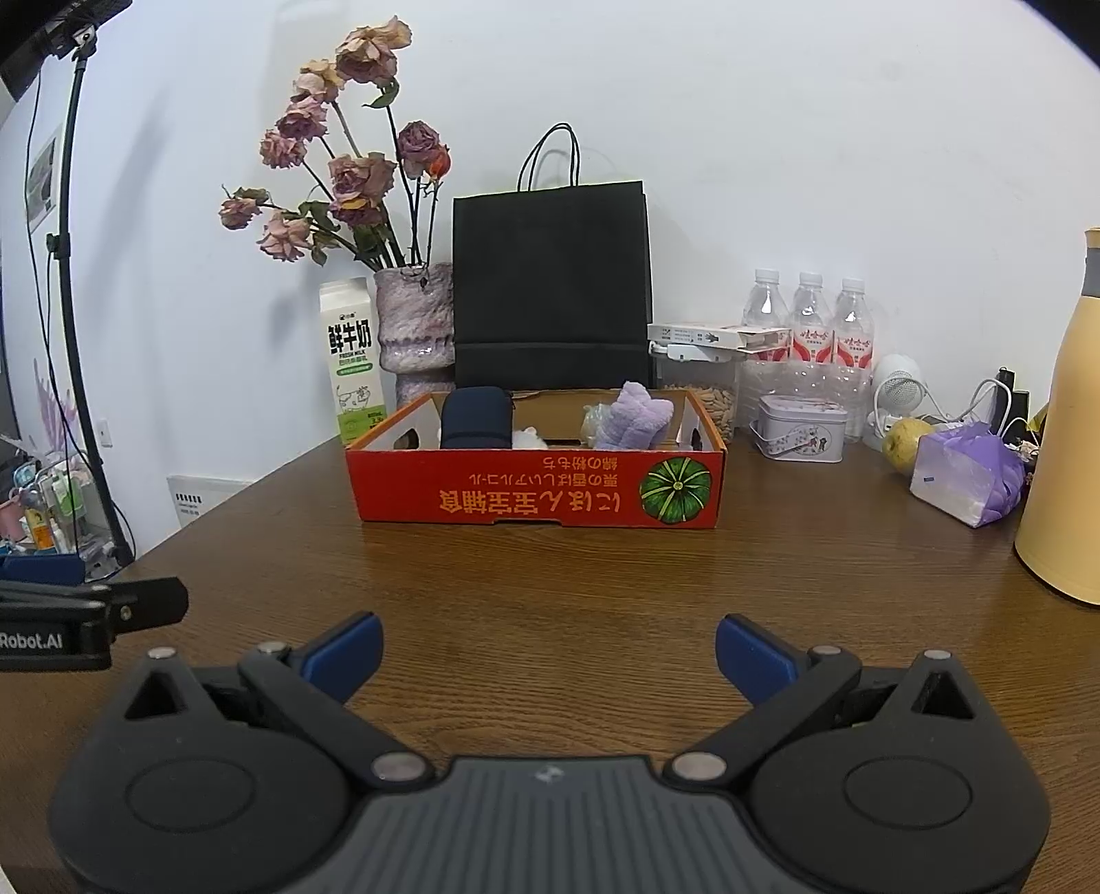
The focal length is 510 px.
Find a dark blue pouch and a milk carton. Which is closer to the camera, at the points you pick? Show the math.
Dark blue pouch: at (476, 419), depth ≈ 49.6 cm
Milk carton: at (353, 358), depth ≈ 65.7 cm
Depths: 49.6 < 65.7
Answer: dark blue pouch
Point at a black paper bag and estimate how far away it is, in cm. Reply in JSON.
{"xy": [551, 286], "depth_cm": 59.6}
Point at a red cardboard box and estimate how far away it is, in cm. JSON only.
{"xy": [537, 492], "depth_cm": 42.9}
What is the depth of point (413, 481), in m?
0.438
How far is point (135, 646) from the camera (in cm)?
28.3
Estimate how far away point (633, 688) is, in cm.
26.5
